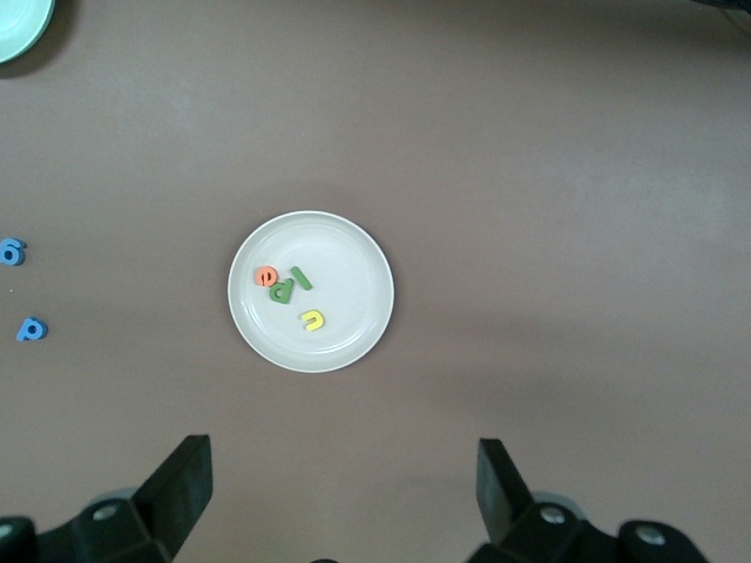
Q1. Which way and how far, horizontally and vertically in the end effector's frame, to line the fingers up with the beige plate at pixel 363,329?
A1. left 0.2 in, down 1.8 in

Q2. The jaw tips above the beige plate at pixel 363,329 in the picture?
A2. no

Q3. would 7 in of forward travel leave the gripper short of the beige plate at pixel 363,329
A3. yes

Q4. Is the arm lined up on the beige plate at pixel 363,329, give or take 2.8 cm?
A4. no

